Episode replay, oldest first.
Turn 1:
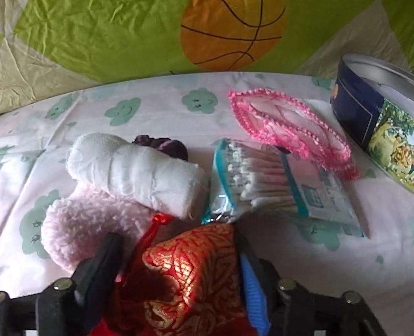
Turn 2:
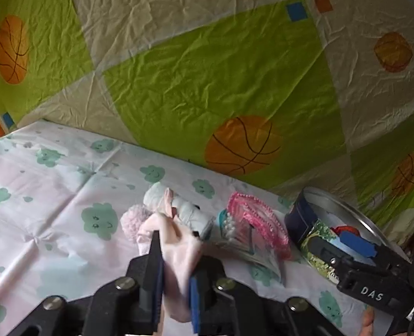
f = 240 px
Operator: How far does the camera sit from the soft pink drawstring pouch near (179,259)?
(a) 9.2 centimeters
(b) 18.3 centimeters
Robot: (a)
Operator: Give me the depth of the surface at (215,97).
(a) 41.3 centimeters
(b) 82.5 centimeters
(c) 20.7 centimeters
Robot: (a)
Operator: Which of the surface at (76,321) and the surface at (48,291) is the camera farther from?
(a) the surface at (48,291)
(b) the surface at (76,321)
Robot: (a)
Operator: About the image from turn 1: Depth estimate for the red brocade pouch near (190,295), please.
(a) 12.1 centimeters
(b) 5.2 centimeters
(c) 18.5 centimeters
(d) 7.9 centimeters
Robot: (d)
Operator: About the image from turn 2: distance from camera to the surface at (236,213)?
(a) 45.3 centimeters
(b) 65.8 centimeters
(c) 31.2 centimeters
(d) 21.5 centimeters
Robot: (c)
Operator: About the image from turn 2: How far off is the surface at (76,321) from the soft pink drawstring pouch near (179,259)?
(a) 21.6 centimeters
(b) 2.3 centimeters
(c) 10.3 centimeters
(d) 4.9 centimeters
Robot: (d)
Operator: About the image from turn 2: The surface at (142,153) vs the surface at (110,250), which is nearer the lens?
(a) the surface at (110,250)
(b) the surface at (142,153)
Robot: (a)
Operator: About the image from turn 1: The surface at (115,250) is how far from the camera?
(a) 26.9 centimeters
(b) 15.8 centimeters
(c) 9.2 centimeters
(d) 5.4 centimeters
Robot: (c)
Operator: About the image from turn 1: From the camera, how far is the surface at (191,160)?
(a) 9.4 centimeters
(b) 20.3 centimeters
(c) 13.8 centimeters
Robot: (b)
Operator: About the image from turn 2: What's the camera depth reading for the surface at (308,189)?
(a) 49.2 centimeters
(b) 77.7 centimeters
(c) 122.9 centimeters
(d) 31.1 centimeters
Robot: (a)
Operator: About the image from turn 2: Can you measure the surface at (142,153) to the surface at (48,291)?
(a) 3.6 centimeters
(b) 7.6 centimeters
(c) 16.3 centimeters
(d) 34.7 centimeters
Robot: (d)
